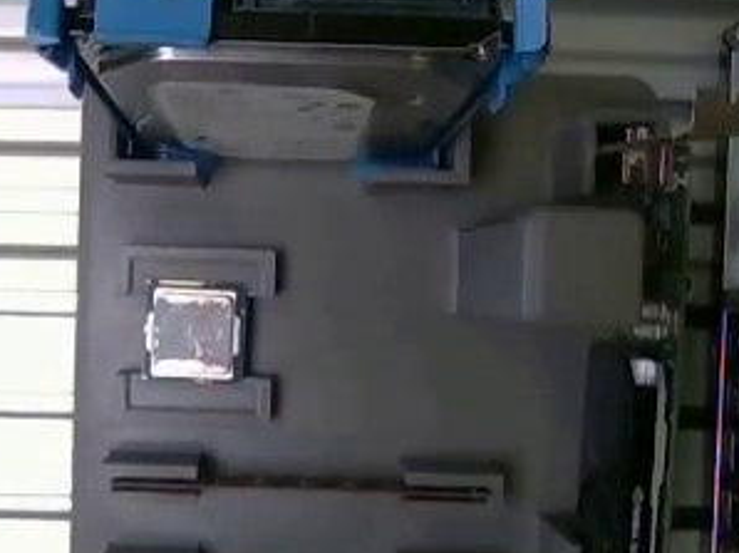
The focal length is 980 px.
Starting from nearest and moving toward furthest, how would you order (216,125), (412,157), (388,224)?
(216,125) < (412,157) < (388,224)

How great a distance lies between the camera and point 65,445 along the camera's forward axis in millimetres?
366

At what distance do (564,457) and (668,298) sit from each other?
0.095 meters

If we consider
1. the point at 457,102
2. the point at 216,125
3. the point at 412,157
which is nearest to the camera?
the point at 457,102

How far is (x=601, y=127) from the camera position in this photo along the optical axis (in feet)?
1.128

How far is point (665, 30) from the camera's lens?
38.9 centimetres

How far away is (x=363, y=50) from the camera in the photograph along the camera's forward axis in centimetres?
22.6

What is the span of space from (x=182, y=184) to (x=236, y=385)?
3.03 inches

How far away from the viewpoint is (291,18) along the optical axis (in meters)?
0.222

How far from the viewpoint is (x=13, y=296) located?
365 mm

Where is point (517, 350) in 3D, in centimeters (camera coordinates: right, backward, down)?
(5.5, -37.6, 2.8)

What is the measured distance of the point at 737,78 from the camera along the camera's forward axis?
381 millimetres

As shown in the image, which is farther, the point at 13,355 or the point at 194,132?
the point at 13,355

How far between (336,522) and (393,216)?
0.382 feet

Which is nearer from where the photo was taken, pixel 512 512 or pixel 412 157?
pixel 412 157

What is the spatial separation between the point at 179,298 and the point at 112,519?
8.8cm

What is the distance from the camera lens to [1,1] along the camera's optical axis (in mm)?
365

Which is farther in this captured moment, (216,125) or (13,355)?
(13,355)

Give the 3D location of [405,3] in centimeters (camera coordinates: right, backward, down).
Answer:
(0.8, -22.3, -6.1)

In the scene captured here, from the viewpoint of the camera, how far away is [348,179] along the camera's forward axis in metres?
0.369

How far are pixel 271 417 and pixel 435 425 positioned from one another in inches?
2.43

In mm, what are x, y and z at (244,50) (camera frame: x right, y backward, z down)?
(-29, -223, -51)

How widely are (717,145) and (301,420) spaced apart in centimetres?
19.2
